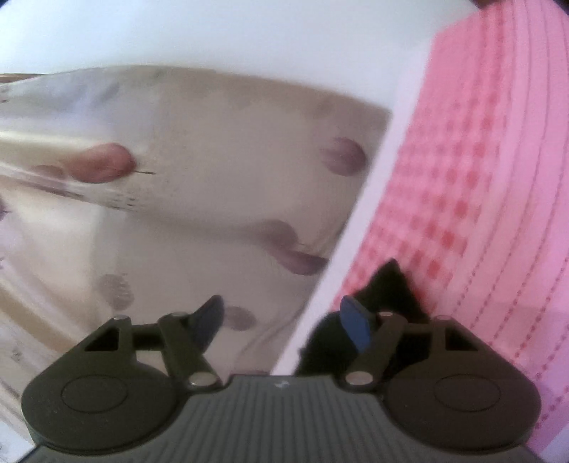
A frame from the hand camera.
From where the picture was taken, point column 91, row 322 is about 426 millimetres away.
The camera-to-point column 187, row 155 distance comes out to 342 millimetres.
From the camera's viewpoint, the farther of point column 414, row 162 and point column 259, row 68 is point column 259, row 68.
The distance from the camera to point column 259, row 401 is 47 millimetres.
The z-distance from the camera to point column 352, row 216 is 368 millimetres.
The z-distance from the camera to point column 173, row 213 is 334 millimetres.
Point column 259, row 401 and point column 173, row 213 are 328 millimetres apart.
